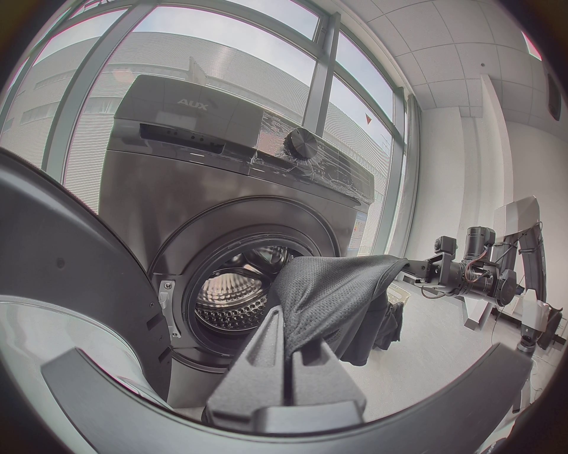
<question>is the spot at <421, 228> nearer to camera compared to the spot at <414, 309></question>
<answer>no</answer>
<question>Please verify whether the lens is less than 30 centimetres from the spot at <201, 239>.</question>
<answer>yes</answer>
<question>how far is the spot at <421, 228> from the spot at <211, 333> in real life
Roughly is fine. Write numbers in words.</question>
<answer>two hundred fifty-one centimetres</answer>
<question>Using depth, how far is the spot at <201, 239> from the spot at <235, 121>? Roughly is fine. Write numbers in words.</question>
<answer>nineteen centimetres</answer>
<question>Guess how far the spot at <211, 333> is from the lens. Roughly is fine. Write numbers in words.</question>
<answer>thirty-one centimetres</answer>
